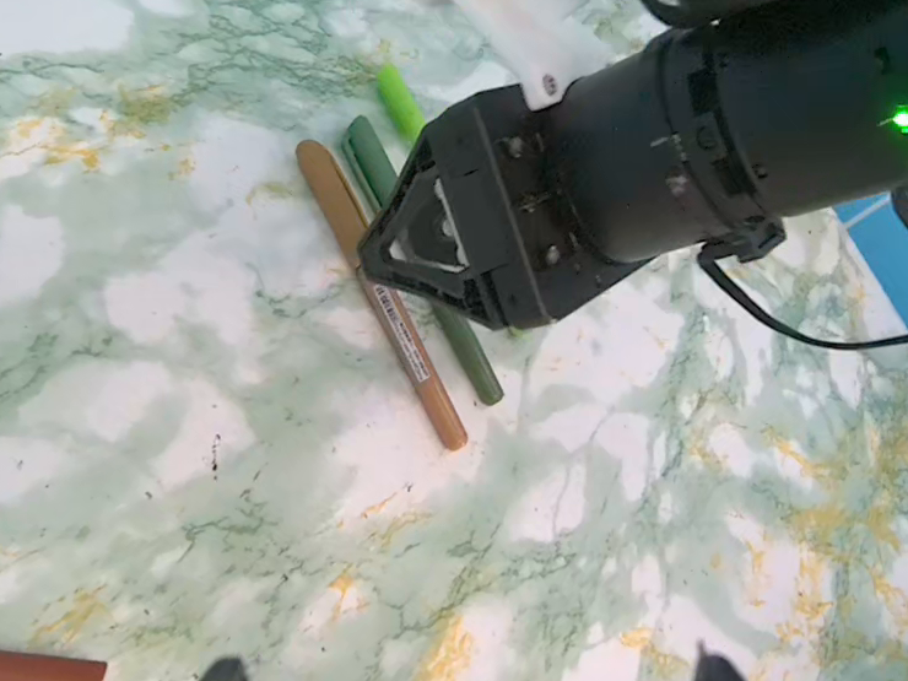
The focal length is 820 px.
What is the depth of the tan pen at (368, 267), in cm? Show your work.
True span ≈ 14.0 cm
Edges: (306, 140), (458, 449)
Span in the image = √((458 − 306)² + (449 − 140)²) = 344 px
Depth = focal length × true span ÷ span in the image = 820 × 14.0 ÷ 344 = 33.4 cm
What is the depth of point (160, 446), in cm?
27.8
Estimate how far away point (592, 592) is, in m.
0.356
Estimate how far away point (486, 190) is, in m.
0.236
